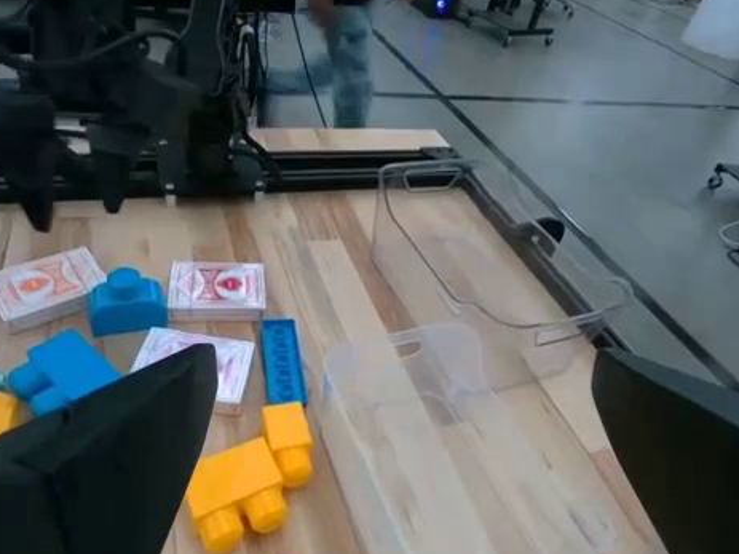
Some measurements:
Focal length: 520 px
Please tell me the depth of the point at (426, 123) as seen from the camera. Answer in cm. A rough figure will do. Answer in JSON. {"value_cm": 312}
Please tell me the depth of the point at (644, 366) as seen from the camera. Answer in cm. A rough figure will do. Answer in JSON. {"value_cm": 10}
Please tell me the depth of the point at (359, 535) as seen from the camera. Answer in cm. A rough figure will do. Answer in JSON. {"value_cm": 37}
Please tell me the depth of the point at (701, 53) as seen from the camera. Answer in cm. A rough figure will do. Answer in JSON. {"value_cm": 538}
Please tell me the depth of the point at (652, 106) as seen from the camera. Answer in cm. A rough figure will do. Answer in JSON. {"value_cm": 412}
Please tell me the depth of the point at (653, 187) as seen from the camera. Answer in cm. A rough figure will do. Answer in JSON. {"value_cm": 303}
